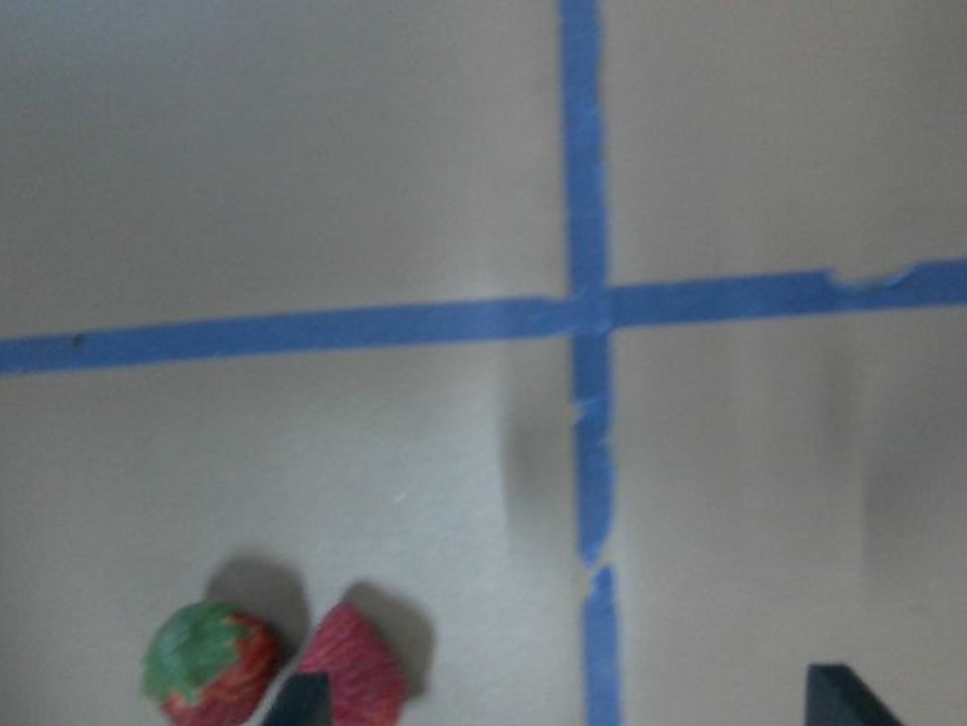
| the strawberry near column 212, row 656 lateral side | Left |
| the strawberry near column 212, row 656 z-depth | 0.192 meters |
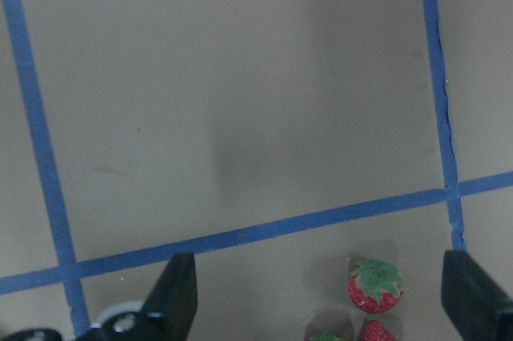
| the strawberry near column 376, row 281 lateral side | Right |
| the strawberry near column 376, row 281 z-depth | 0.238 meters |
